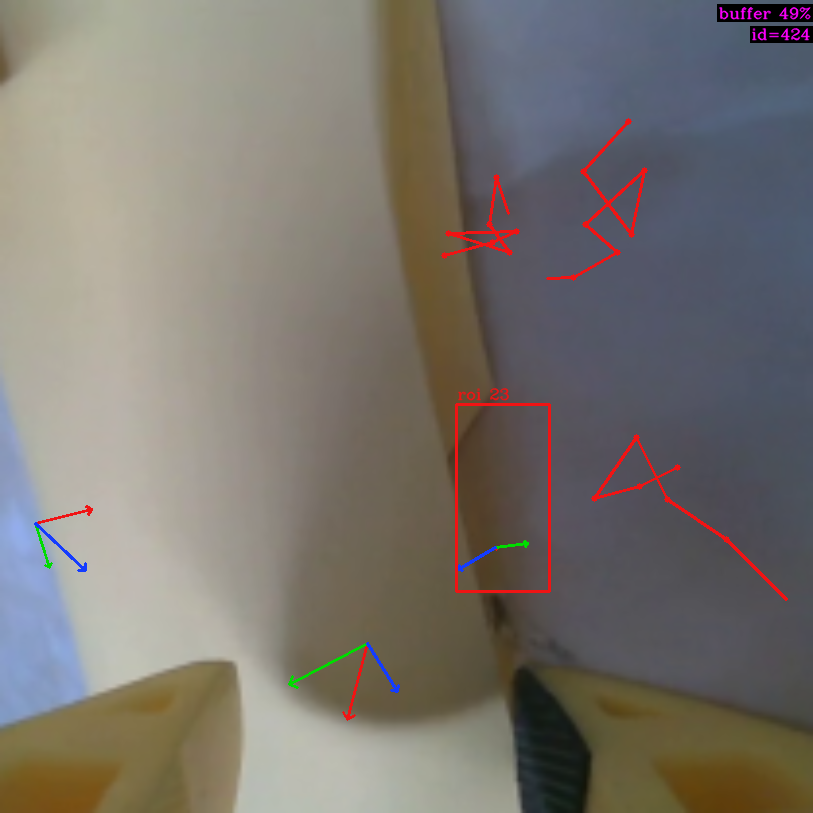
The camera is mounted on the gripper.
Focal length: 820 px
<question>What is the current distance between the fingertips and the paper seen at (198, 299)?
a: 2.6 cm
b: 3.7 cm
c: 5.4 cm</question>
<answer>c: 5.4 cm</answer>
